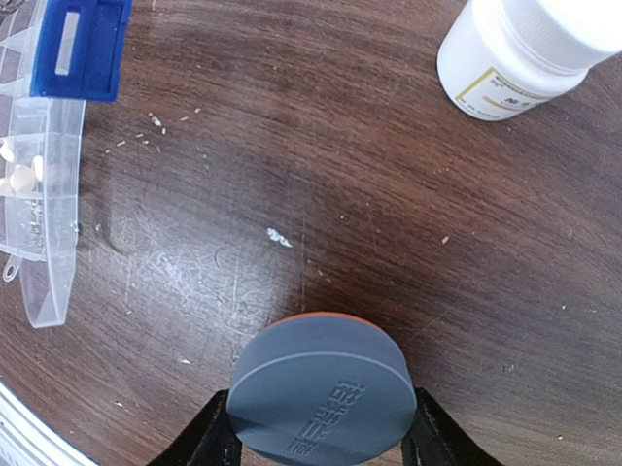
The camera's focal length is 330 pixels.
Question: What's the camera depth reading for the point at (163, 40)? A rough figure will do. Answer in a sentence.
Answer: I'd say 103 mm.

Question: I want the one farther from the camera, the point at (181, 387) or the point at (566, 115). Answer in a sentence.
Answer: The point at (181, 387) is more distant.

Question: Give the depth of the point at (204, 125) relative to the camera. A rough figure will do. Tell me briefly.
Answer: 105 mm.

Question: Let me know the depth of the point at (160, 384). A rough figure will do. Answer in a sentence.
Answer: Its depth is about 120 mm.

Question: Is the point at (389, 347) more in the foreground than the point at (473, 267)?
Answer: Yes

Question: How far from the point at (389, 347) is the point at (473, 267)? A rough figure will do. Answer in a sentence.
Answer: I get 44 mm.

